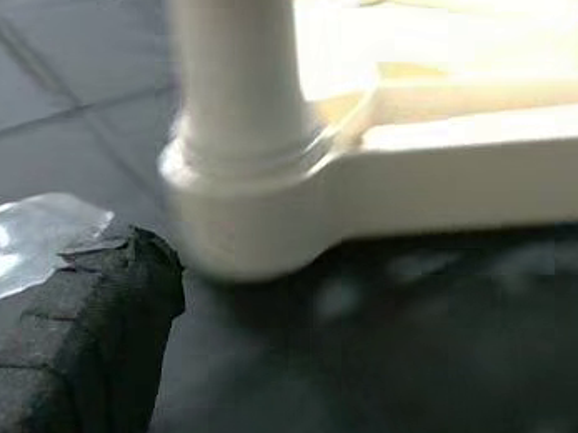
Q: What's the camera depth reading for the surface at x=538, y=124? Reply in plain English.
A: I'd say 20.4 cm.
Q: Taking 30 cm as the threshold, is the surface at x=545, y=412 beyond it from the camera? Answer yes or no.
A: No.
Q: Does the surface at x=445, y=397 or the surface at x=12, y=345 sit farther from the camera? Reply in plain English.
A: It would be the surface at x=445, y=397.
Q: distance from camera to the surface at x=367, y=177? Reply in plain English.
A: The depth is 20.6 cm.
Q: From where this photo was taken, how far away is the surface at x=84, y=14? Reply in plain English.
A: Estimated at 46.6 cm.
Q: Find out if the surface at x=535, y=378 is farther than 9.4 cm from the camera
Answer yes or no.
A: Yes.
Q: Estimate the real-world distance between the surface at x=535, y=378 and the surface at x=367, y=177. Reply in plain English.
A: Around 7.5 cm.
